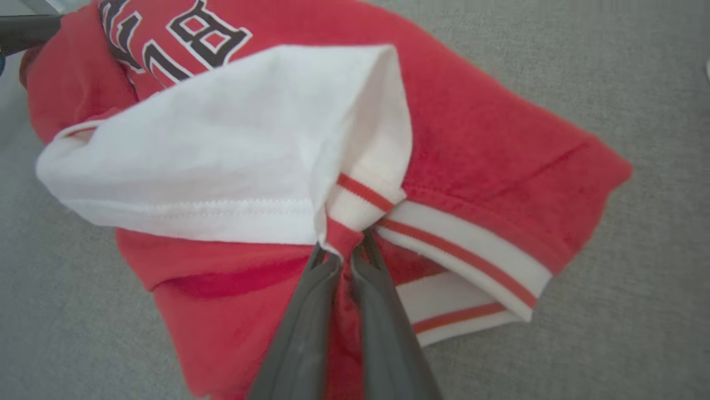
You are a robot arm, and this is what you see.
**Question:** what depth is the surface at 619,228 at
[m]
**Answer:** 0.092

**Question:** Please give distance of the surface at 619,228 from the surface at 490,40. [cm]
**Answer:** 10.5

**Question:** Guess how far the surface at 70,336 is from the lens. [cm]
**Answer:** 12.9

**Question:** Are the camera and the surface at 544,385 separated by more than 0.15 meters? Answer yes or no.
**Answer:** No

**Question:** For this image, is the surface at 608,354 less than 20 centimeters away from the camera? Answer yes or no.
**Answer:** Yes

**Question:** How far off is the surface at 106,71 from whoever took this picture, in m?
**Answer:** 0.153

